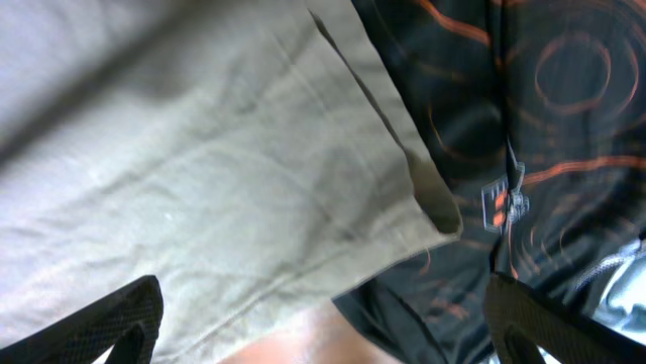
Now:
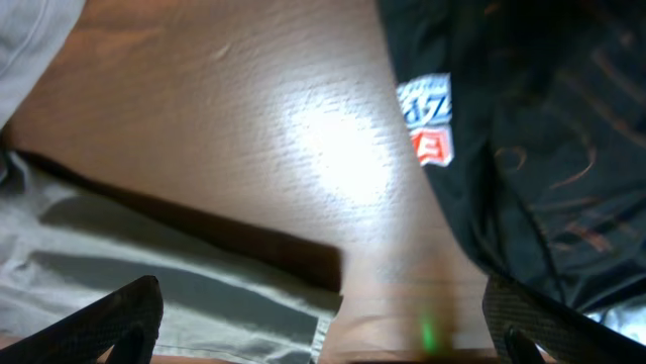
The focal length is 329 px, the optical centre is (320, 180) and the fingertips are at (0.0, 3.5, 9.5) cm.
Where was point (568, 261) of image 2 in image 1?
[441, 330]
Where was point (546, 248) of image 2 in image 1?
[421, 322]
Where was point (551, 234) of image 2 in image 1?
[422, 310]
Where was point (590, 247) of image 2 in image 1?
[453, 316]
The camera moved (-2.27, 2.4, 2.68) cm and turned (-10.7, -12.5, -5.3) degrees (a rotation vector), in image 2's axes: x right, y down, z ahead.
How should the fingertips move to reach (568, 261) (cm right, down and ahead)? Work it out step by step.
In image 1: (441, 330)
Lens distortion: small
With the camera's turn undone = (441, 330) rotated by (10.7, 12.5, 5.3) degrees = (506, 286)
Disparity in x = 506 − 568 = -62 px
Pixels from centre = 506 − 320 = 186 px
Depth = (focal length × move right − pixels from centre × move ahead) / disparity = (329 × (-2.27) − 186 × 2.68) / (-62) = (-746.83 − 498.48) / (-62) = -1245.31 / (-62) = 20.1 cm
Right of the camera ≈ 15.4 cm
Down from the camera ≈ 5.0 cm
Offset = (right, down, depth) − fingertips = (15.4, 5.0, 20.1) − (0.0, 3.5, 9.5) = (15.4, 1.5, 10.6) cm
Is that point where the fingertips would close? no
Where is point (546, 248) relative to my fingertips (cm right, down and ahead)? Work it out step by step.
In image 1: (421, 322)
Lens distortion: small
With the camera's turn undone = (421, 322) rotated by (10.7, 12.5, 5.3) degrees = (485, 275)
Disparity in x = 485 − 546 = -61 px
Pixels from centre = 485 − 320 = 165 px
Depth = (focal length × move right − pixels from centre × move ahead) / disparity = (329 × (-2.27) − 165 × 2.68) / (-61) = (-746.83 − 442.2) / (-61) = -1189.03 / (-61) = 19.5 cm
Right of the camera ≈ 13.6 cm
Down from the camera ≈ 4.1 cm
Offset = (right, down, depth) − fingertips = (13.6, 4.1, 19.5) − (0.0, 3.5, 9.5) = (13.6, 0.6, 10.0) cm
Is that point where the fingertips would close? no
